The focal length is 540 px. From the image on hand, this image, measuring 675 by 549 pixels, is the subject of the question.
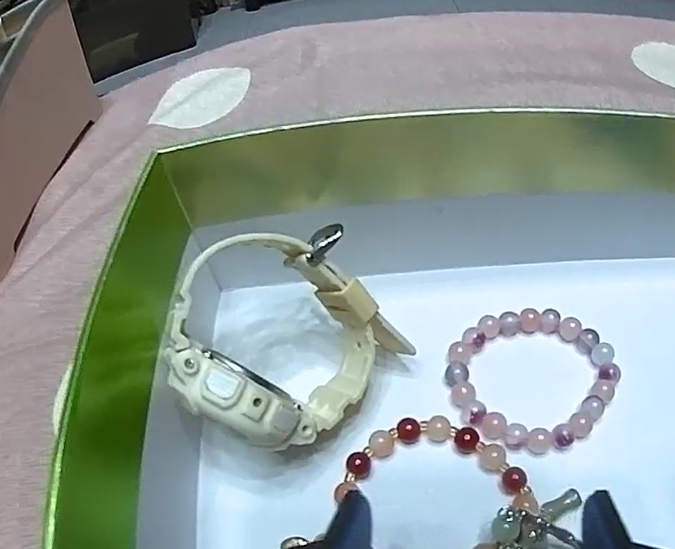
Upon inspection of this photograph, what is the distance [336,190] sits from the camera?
174mm

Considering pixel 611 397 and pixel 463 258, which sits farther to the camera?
pixel 463 258

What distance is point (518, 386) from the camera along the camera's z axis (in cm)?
16.7

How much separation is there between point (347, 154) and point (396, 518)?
11.1 centimetres

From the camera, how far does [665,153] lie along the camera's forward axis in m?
0.15

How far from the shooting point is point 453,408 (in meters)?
0.17

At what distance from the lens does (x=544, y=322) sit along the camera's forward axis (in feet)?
0.58

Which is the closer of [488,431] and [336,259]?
[488,431]

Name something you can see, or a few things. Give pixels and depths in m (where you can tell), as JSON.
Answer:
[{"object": "green tray", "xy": [110, 371], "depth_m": 0.127}, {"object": "red bead bracelet", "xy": [431, 502]}]

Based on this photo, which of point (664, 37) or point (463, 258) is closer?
point (463, 258)

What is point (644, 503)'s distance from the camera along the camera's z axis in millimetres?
133

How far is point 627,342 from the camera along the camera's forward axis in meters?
0.17

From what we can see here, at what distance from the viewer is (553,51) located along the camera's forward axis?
306mm

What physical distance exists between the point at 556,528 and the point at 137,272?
0.14 m

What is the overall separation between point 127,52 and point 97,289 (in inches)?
62.47

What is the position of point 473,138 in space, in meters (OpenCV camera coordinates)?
(0.040, -0.043, 0.158)

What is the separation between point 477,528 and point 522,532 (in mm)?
18

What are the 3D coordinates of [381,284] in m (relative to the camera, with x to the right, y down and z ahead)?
(0.017, 0.004, 0.203)
